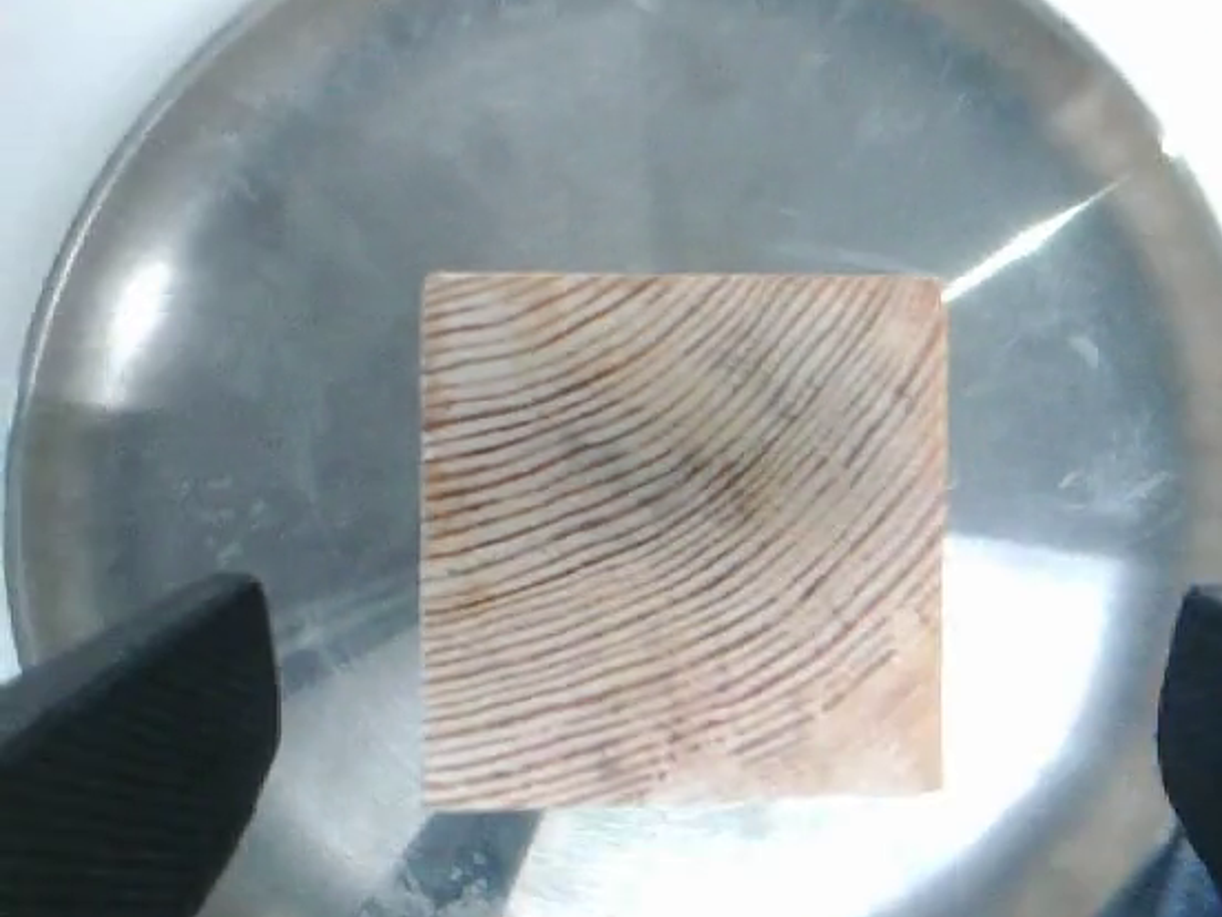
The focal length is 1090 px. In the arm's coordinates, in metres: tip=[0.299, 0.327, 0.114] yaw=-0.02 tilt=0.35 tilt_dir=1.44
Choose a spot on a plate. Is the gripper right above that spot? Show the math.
Plate: at (667, 100)
Where the gripper would land: (681, 559)
Offset right in the picture ≈ -0.005 m
Offset up in the picture ≈ 0.099 m
Picture right, in the arm's axes = (cos(yaw), sin(yaw)) = (cos(-0.02), sin(-0.02)) = (1.000, -0.020)
Picture up, in the arm's axes = (-sin(yaw), cos(yaw)) = (0.020, 1.000)
Move = offset right * picture right + offset up * picture up = -0.005 * (1.000, -0.020) + 0.099 * (0.020, 1.000) = (-0.003, 0.099) m
Target = tip + move = (0.299, 0.327) + (-0.003, 0.099) = (0.296, 0.426) m
Distance to move = sqrt((-0.003)^2 + 0.099^2) = 0.099 m
Lined up (within 0.02 m)? 0.099 >= 0.02, so no
